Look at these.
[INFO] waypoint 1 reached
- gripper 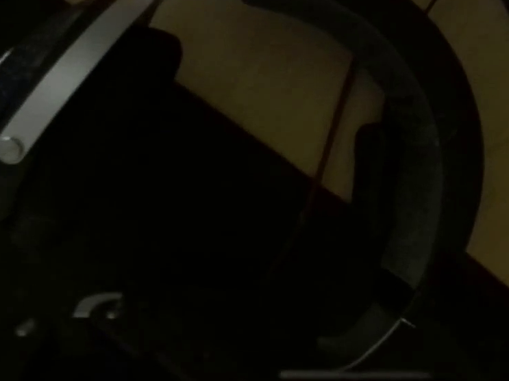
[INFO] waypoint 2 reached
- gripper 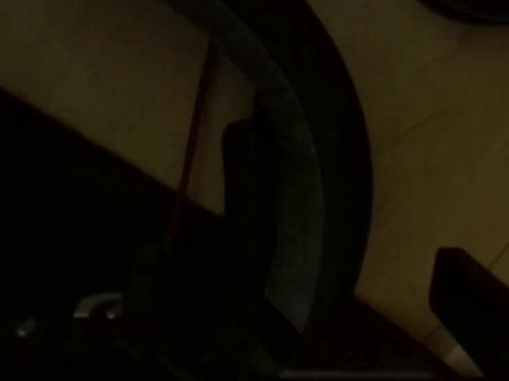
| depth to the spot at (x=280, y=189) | 0.18 m. |
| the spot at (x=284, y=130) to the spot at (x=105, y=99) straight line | 0.07 m. |
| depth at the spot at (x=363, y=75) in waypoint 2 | 0.21 m. |
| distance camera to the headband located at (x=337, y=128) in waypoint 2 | 0.16 m. |
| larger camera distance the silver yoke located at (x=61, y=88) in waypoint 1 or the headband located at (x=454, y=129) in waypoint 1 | The headband. |
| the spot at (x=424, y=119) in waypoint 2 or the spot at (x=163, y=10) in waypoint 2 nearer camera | The spot at (x=163, y=10) in waypoint 2. |
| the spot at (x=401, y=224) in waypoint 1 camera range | 0.25 m. |
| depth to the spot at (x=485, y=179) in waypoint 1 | 0.28 m. |
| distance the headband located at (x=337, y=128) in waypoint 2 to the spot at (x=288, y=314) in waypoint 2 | 0.07 m. |
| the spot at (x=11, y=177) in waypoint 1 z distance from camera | 0.16 m. |
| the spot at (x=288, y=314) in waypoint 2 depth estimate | 0.19 m. |
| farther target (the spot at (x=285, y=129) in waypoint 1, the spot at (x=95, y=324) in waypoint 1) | The spot at (x=285, y=129) in waypoint 1. |
